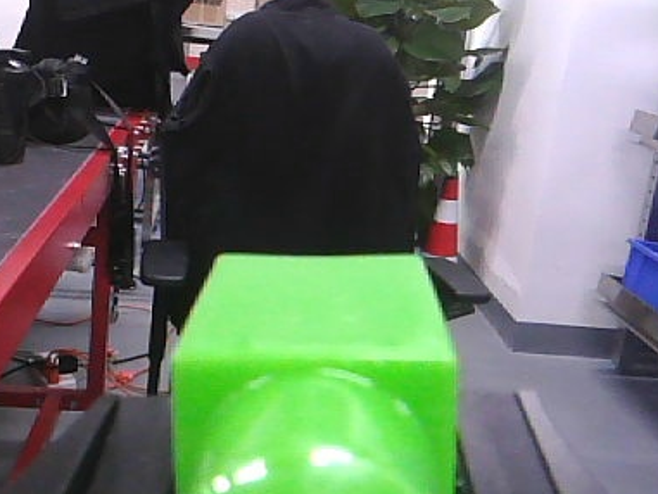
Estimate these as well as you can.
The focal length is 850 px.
### Which is nearer in depth, the bright green block at <311, 403> or point <600, 254>? Reply in plain English.
The bright green block at <311, 403>, by the look of it.

### What's the z-distance of point <627, 273> from the camera (meters)? Tell me briefly.
Maybe 2.548 m.

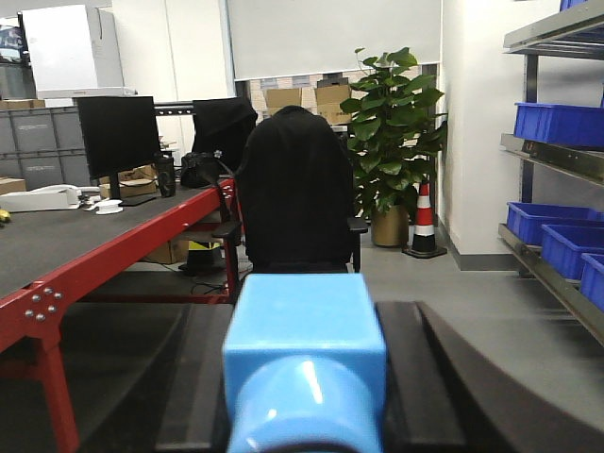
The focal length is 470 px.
### Which is nearer in depth, the pale blue block at <304, 327> or point <454, 68>? Reply in plain English.
The pale blue block at <304, 327>, by the look of it.

### What's the z-distance of point <481, 44> from the camera (meters)? Tell me briefly.
Maybe 2.554 m.

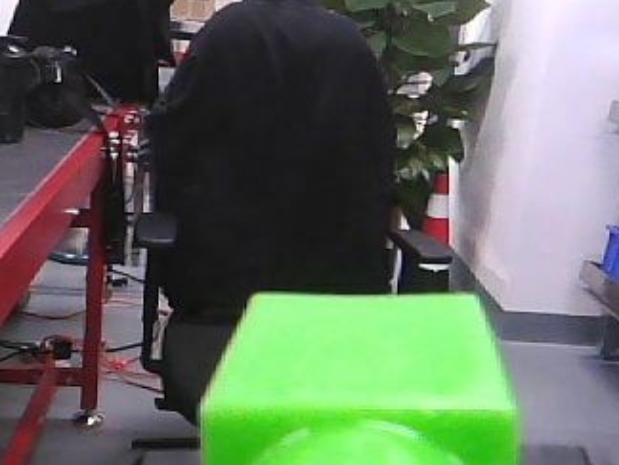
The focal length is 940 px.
### Which is nearer in depth, point <85, 81> or the block at <358, 400>? Tell me briefly.
The block at <358, 400>, by the look of it.

### What's the z-distance of point <344, 132> from the camera (meters)? Tell me briefly.
Maybe 2.073 m.

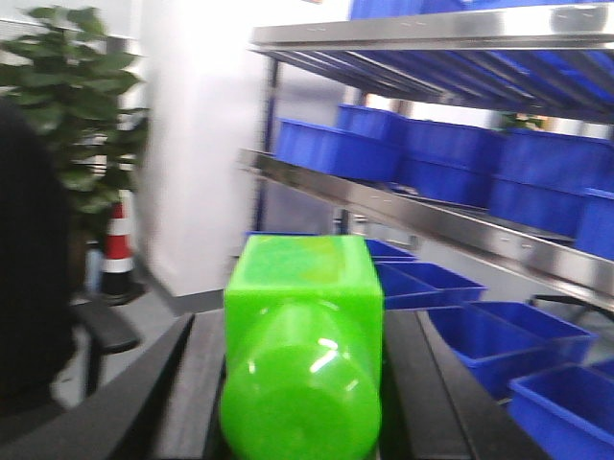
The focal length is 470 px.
### Which is nearer in depth, the bright green block at <302, 288> or point <463, 342>? Reply in plain English.
The bright green block at <302, 288>, by the look of it.

### What's the z-distance of point <589, 254> from the camera (meters)? Tell me briefly.
Maybe 1.070 m.

